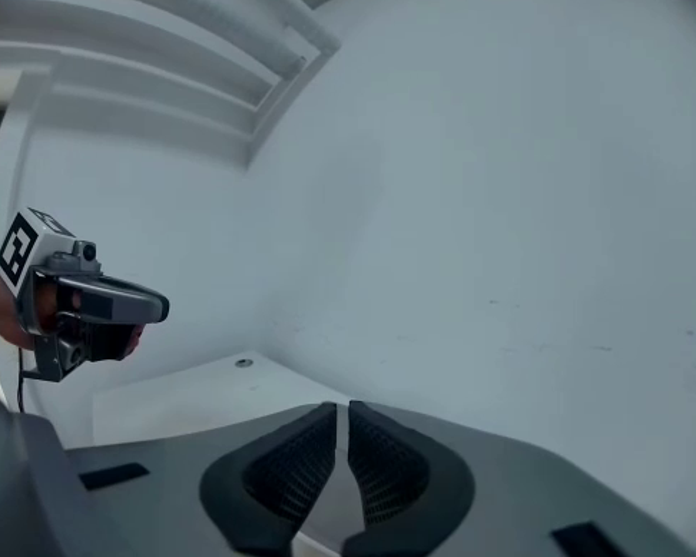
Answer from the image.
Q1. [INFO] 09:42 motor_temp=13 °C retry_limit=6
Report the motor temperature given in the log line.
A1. The motor temperature is 13 °C.

Q2. Estimate the distance that separates the point at (294, 397) and the point at (325, 141). Measure in inches. Tell me briefly.
A2. It's about 32.5 inches.

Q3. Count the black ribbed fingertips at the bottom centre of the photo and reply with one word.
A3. Two

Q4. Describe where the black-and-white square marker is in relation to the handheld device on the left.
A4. The marker is on a white block attached to the top of the handheld device.

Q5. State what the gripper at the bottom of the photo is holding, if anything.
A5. The gripper is not holding anything.

